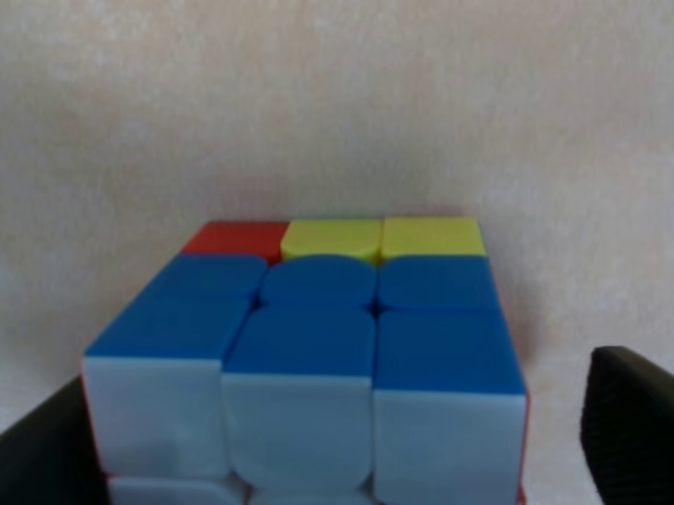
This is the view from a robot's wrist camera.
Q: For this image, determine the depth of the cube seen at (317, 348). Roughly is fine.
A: About 94 mm
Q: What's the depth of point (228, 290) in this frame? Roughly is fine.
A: About 110 mm
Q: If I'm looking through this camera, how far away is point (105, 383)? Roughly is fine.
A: About 94 mm
